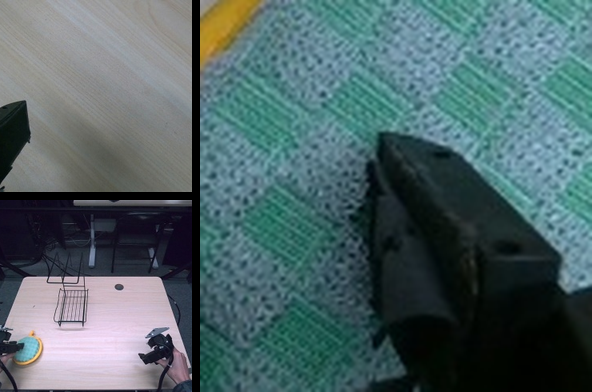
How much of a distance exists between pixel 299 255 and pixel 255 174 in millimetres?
13

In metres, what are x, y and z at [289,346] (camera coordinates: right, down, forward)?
(-0.015, 0.020, 0.100)

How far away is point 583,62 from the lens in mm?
120

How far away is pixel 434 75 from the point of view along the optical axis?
0.114 meters

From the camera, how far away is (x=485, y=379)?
7.7 centimetres

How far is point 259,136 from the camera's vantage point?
0.341 feet

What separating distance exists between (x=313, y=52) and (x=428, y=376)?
5.2 centimetres

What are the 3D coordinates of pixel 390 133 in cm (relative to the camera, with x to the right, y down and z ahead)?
(-0.1, -0.9, 10.8)

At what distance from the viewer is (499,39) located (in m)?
0.118

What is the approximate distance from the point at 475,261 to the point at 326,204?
0.115 feet

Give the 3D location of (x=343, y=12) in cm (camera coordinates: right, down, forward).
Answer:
(-0.8, -2.8, 11.3)

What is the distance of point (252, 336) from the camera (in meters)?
0.099

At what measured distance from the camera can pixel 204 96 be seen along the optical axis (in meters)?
0.106

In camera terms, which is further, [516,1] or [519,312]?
[516,1]

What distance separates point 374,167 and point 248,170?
0.058 ft

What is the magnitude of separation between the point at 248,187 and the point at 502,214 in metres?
0.038

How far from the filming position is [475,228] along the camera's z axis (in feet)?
0.250

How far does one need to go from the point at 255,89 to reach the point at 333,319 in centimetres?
3.5

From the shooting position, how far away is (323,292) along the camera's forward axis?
0.334 feet
